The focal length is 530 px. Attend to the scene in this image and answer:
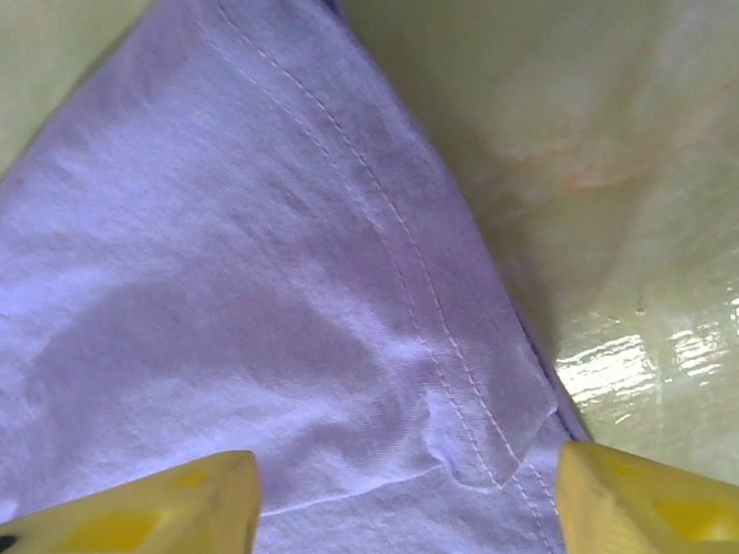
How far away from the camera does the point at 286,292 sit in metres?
0.14

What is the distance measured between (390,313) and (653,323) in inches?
2.28

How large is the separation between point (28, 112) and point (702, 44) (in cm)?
16.4

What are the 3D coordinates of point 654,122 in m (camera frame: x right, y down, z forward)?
(0.054, -0.029, 0.096)

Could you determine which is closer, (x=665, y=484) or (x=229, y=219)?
(x=665, y=484)

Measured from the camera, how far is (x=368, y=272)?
4.92 inches

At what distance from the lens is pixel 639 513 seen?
65 mm

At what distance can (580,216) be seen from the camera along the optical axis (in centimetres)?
10.8

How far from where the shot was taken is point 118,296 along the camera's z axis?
0.519 ft

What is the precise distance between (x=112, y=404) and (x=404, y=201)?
12.3cm

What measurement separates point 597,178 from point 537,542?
10.2 cm

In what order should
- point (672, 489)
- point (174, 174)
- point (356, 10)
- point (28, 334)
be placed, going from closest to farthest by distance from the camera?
point (672, 489)
point (356, 10)
point (174, 174)
point (28, 334)

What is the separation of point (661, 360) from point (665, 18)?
69mm

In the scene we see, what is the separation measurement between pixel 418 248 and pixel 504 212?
0.02 meters

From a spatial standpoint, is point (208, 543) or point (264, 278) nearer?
point (208, 543)

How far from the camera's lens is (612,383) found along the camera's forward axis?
4.70 inches

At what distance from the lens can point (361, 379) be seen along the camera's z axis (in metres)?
0.14

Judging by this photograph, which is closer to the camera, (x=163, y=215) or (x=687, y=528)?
(x=687, y=528)

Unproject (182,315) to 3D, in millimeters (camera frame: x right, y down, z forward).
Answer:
(-52, 11, 152)

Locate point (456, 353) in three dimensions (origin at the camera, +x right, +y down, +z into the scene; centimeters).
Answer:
(2.0, 1.8, 12.3)

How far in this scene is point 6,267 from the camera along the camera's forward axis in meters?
0.17

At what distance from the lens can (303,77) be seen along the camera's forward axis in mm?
110

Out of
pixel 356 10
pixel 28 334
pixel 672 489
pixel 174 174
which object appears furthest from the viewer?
pixel 28 334
